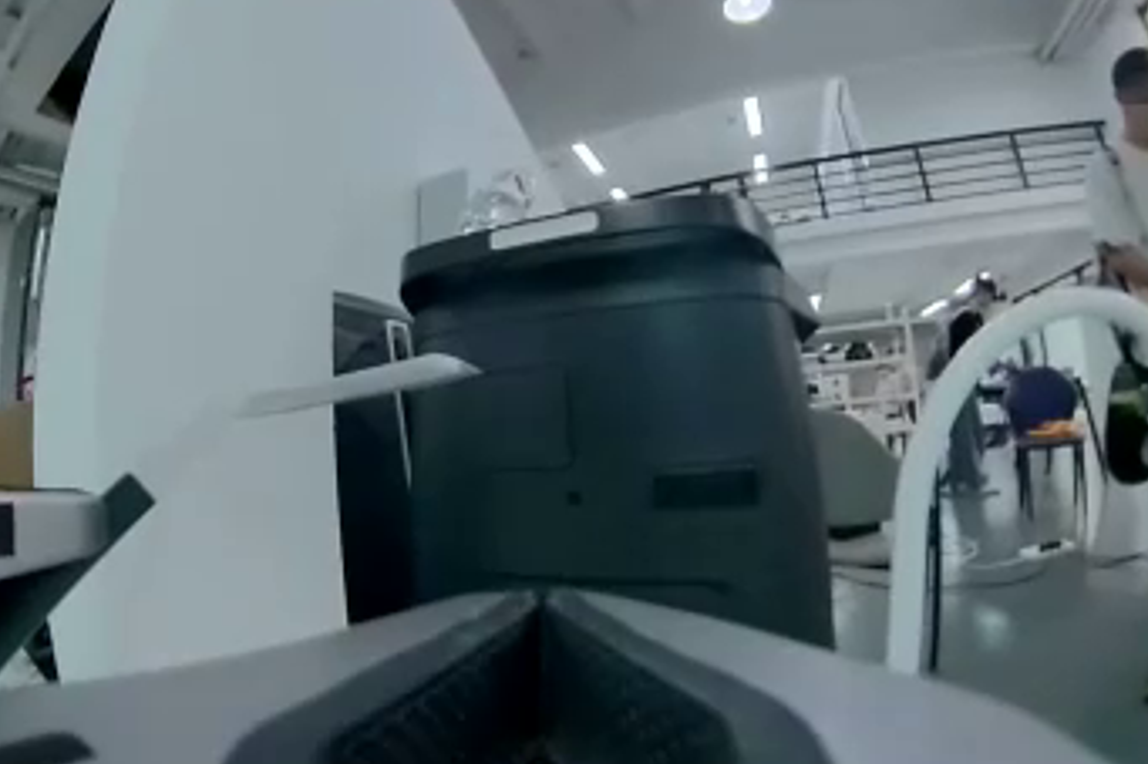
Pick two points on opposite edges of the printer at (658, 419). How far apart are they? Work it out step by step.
True span: about 50.9 cm
Opposite edges: (409, 427), (813, 415)
Span in pixels = sqrt((813 - 409)^2 + (427 - 415)^2) = 404 px
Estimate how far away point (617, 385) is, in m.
0.56
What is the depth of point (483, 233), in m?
0.58
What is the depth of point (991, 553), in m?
1.79
